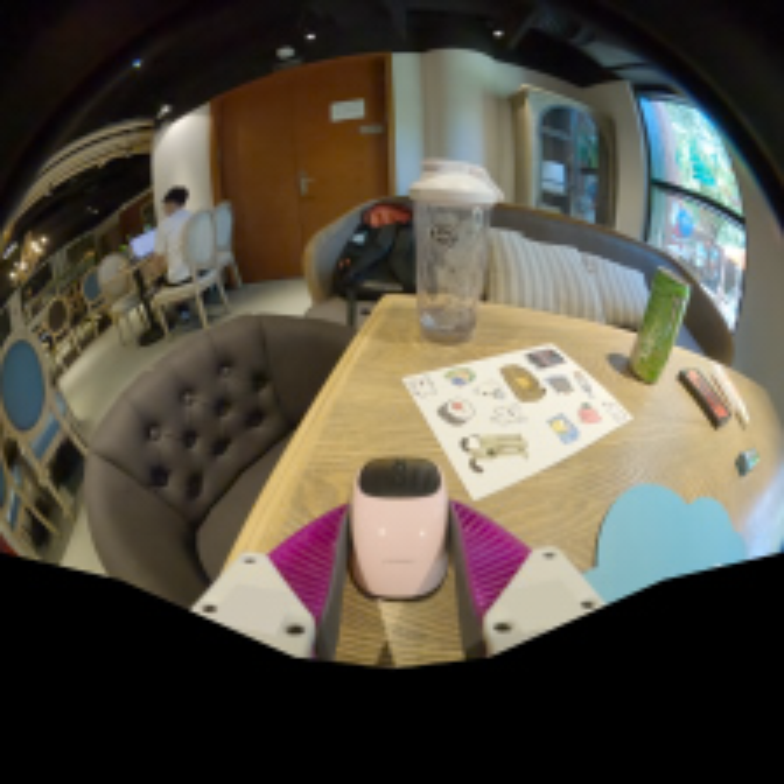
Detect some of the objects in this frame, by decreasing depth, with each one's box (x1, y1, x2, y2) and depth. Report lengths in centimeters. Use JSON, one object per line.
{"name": "black backpack", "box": [332, 203, 416, 326], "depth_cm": 105.3}
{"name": "striped cushion", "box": [486, 228, 606, 322], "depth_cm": 94.3}
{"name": "striped cushion", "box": [581, 252, 651, 329], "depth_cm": 88.2}
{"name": "brown tufted armchair", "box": [84, 315, 354, 606], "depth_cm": 44.8}
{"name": "clear plastic cup", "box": [413, 203, 490, 343], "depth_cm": 28.0}
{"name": "white sticker sheet", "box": [402, 343, 634, 500], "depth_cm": 26.6}

